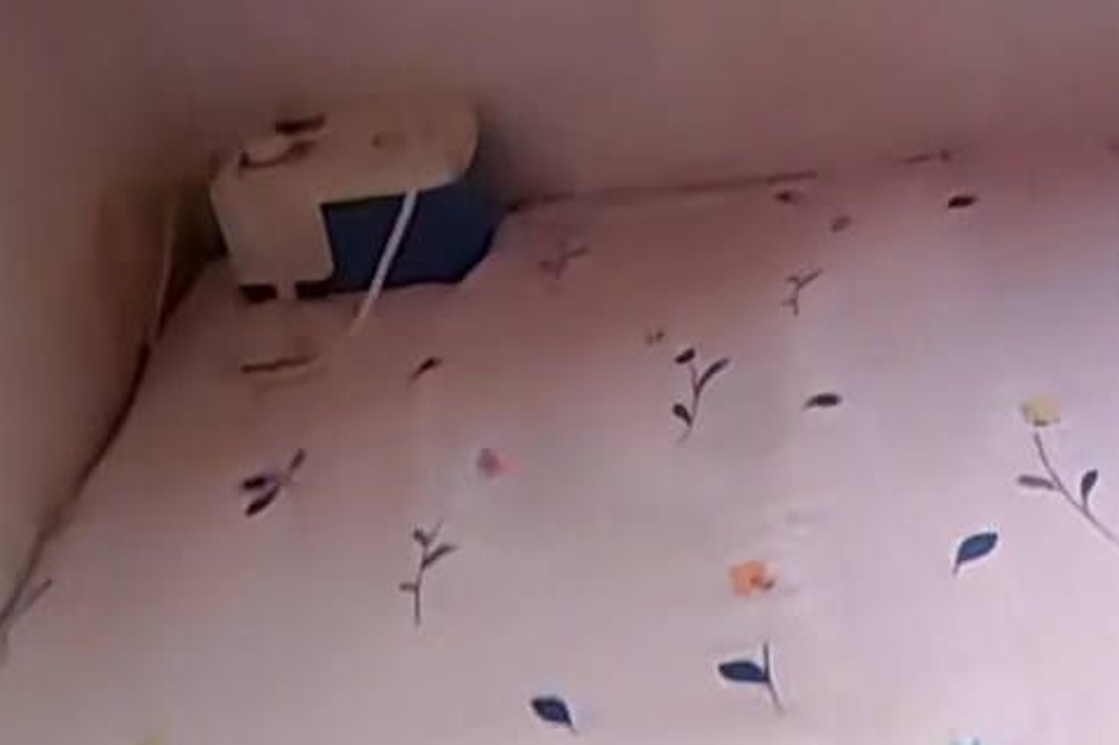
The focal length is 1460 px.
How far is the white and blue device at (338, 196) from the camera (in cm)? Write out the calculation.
Endpoints: (218, 226), (495, 196)
True size ≈ 19.0 cm
Size in the image = √((495 - 218)² + (226 - 196)²) = 279 px
Depth = focal length · true size / size in the image = 1460 · 19.0 / 279 = 99.4 cm
